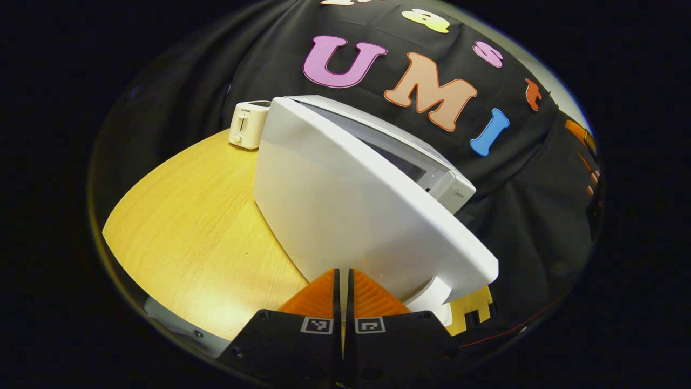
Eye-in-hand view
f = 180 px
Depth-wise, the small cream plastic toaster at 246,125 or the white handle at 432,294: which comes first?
That's the white handle.
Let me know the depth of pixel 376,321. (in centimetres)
About 6.5 centimetres from the camera.
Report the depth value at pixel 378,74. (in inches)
Roughly 19.3 inches.
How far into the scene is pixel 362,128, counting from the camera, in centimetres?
I'd estimate 25.2 centimetres.
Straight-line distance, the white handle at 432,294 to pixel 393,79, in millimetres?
I'd say 720 millimetres.
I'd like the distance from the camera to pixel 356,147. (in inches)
I'd say 5.3 inches.
